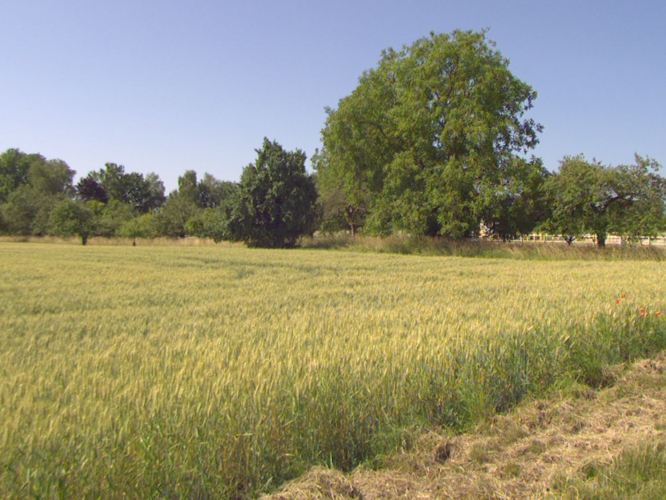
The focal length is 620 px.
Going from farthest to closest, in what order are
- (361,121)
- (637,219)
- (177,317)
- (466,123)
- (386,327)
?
(361,121), (466,123), (637,219), (177,317), (386,327)

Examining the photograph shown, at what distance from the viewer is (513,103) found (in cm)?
4075

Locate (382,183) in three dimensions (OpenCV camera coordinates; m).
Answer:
(3.67, -4.76, 46.11)

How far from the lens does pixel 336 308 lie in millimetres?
9401

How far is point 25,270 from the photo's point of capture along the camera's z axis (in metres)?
19.4

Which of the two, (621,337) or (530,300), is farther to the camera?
(530,300)

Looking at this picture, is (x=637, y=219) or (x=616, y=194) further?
(x=616, y=194)

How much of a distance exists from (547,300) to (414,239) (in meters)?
27.4

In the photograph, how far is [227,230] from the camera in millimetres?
42963

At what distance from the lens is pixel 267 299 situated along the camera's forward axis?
35.2 feet

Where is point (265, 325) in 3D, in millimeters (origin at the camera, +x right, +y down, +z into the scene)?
(-843, 909, 7741)

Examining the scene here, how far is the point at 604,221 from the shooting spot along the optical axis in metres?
35.5

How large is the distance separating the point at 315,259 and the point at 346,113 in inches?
720

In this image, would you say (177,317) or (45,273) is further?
(45,273)

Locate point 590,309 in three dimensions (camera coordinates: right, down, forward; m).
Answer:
(3.24, 0.71, 7.95)

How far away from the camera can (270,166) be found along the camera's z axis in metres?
42.7

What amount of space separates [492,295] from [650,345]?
11.8 ft

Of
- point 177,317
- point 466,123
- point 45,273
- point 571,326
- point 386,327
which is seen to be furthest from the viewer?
point 466,123

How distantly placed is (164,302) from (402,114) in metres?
33.4

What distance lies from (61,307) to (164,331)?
3586 mm

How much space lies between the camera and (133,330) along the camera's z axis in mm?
7481

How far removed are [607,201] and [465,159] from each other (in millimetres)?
9101

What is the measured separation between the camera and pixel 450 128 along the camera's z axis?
130ft
